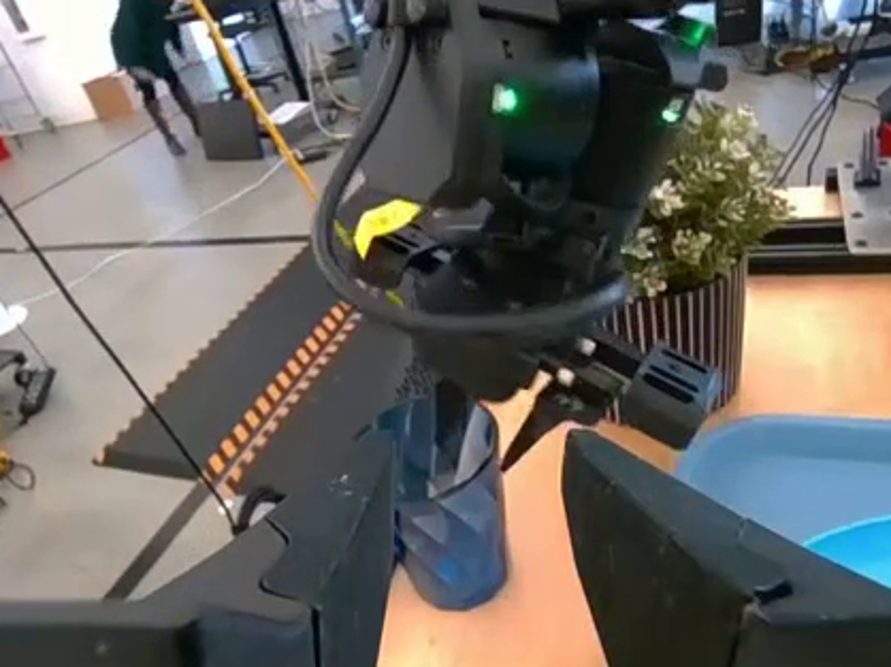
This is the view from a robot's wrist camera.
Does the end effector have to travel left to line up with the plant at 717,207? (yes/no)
No.

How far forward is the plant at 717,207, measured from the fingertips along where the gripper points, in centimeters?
Around 31.7 cm.

